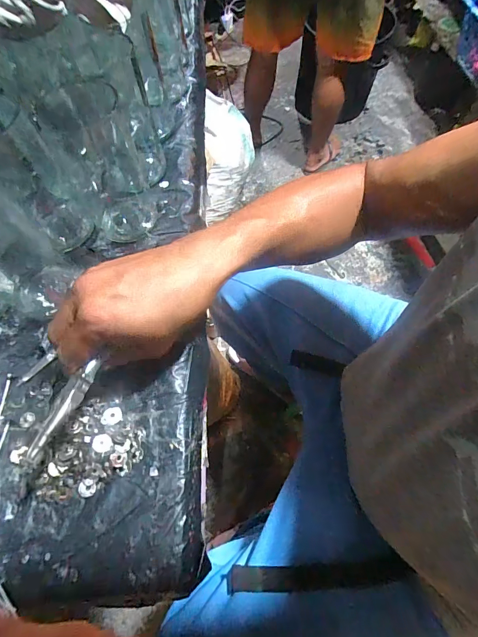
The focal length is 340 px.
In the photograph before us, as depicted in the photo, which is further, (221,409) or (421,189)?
(221,409)

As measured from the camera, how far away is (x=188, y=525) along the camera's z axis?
0.900ft

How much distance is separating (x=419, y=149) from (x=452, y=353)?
0.663ft

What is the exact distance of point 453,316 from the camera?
0.26 m

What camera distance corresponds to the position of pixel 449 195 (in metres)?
0.28

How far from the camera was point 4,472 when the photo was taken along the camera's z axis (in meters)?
0.29

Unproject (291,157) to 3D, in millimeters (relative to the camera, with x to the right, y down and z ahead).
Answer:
(228, -709, 1420)

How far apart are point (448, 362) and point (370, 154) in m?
1.49

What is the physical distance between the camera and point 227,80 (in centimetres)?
153.2

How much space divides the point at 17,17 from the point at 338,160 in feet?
4.44

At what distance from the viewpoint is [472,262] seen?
0.27m

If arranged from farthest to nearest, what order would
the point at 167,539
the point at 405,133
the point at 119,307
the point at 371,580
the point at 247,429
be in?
the point at 405,133, the point at 247,429, the point at 371,580, the point at 167,539, the point at 119,307

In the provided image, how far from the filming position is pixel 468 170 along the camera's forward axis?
263 mm

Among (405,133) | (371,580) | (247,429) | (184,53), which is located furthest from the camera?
(405,133)

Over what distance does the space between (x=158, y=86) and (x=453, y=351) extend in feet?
1.50

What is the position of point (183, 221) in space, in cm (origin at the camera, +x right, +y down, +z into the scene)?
(-6.3, -11.2, 37.7)

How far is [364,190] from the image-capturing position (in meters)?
0.34

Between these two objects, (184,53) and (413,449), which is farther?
(184,53)

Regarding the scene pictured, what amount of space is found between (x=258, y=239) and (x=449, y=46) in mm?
1683

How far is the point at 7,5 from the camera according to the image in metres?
0.29

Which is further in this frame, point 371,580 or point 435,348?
point 371,580

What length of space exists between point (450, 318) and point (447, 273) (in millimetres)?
63

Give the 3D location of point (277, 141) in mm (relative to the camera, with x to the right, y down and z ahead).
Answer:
(173, -803, 1466)
